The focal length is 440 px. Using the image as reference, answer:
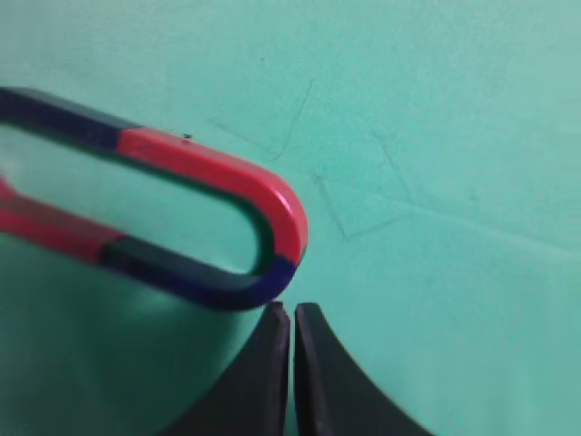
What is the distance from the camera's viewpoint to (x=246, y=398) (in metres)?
0.072

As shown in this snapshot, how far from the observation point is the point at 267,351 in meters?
0.088

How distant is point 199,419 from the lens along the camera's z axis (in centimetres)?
6.6

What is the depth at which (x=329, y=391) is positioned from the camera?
0.074 m

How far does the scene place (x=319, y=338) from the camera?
94 millimetres

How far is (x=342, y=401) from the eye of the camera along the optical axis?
0.236 ft

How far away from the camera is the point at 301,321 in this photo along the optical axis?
0.102m

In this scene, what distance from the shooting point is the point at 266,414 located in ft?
0.222

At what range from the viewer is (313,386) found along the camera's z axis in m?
0.077
